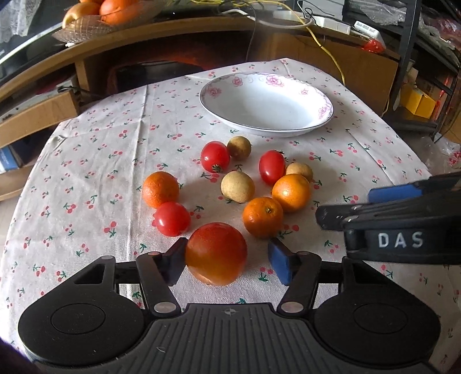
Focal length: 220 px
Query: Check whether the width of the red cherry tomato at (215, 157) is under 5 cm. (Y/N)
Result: Y
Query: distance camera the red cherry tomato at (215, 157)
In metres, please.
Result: 0.198 m
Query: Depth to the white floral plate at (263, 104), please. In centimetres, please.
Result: 29.7 cm
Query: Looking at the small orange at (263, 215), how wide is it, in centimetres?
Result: 3.1 cm
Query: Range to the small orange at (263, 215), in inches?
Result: 6.2 in
